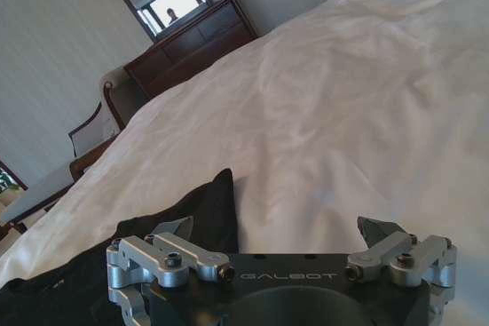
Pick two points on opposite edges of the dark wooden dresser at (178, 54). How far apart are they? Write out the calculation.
Physical size ≈ 113.3 cm
Edge pixels: (136, 81), (244, 15)
Apparent size = √((244 − 136)² + (81 − 15)²) = 127 px
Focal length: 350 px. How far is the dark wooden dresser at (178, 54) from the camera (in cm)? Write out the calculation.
Depth = focal length × physical size / apparent size = 350 × 113.3 / 127 = 312.2 cm
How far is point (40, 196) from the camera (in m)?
3.34
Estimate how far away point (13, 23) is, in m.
3.38
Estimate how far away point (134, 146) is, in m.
0.88
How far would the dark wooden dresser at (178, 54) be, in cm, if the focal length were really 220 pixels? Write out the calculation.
Depth = focal length × physical size / apparent size = 220 × 113.3 / 127 = 196.3 cm
